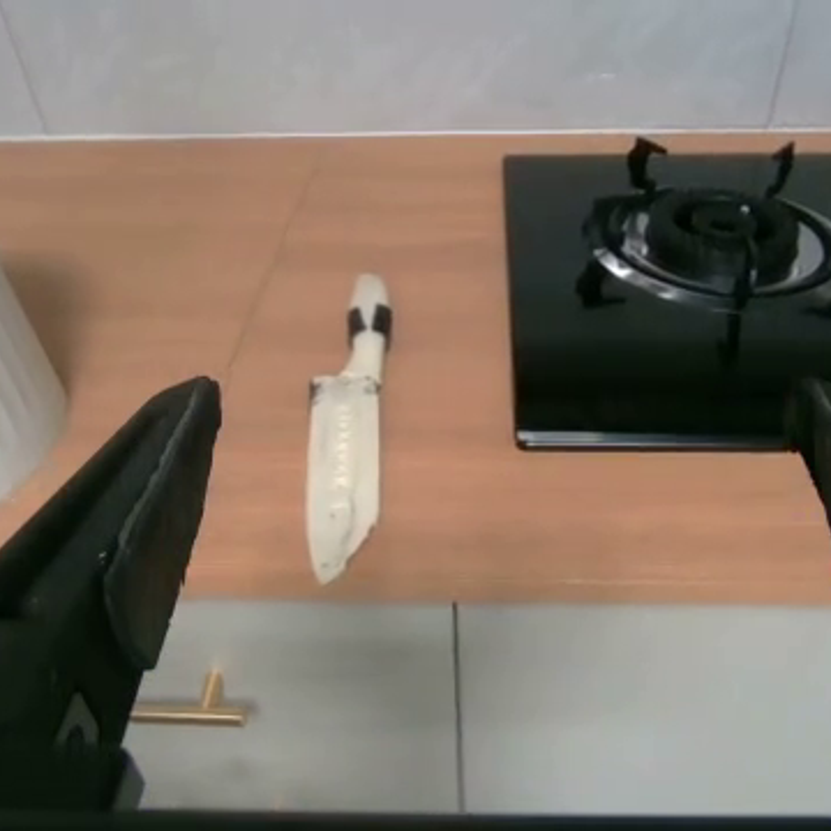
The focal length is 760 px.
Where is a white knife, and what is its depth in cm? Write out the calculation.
Location: (345, 393)
Edge pixels: (309, 426), (378, 431)
Span in pixels = √((378 − 309)² + (431 − 426)²) = 69 px
Real span ≈ 3.9 cm
Distance = focal length × real span ÷ span in pixels = 760 × 3.9 ÷ 69 = 43.0 cm
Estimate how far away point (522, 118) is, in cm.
80.0
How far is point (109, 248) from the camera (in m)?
0.587
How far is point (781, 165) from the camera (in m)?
0.656
